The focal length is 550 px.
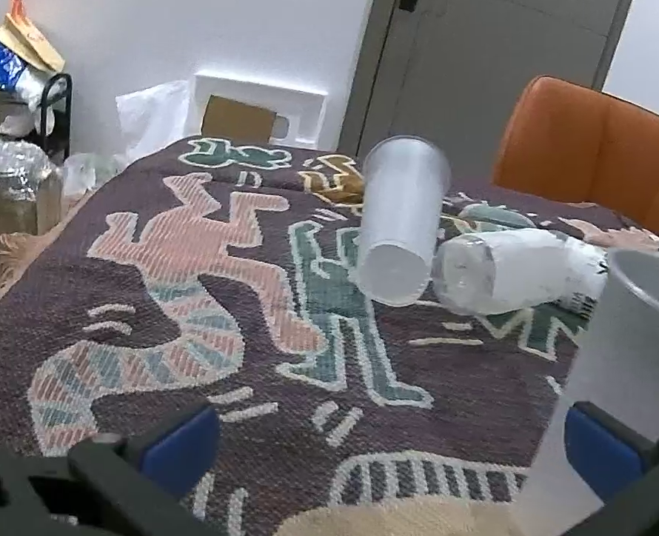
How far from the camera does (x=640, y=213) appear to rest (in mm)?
922

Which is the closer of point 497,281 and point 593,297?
point 497,281

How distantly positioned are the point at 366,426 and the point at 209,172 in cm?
34.3

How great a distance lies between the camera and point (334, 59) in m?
1.69

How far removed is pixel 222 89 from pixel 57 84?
0.57 meters

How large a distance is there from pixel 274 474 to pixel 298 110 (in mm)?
1624

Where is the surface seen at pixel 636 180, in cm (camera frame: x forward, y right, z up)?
(91.1, 57.2, 16.9)

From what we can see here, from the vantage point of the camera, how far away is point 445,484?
259 millimetres

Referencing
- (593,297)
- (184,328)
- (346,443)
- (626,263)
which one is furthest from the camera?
(593,297)

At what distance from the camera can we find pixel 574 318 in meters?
0.42

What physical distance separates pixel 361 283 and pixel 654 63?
155.0cm

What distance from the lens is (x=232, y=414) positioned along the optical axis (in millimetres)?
278

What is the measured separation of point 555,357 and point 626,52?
64.89 inches

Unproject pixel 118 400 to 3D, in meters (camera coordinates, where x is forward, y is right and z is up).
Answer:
(0.270, -0.113, -0.068)

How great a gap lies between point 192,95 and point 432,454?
160.6 centimetres

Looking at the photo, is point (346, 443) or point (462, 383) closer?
point (346, 443)

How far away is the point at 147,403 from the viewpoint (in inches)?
10.76

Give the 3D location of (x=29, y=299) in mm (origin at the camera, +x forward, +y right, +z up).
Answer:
(320, -196, -19)

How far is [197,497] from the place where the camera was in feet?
0.75

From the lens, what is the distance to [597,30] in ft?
5.30

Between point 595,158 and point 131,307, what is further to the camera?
point 595,158

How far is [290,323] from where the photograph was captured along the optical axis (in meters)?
0.36

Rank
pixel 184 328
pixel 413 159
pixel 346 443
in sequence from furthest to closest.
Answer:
1. pixel 413 159
2. pixel 184 328
3. pixel 346 443
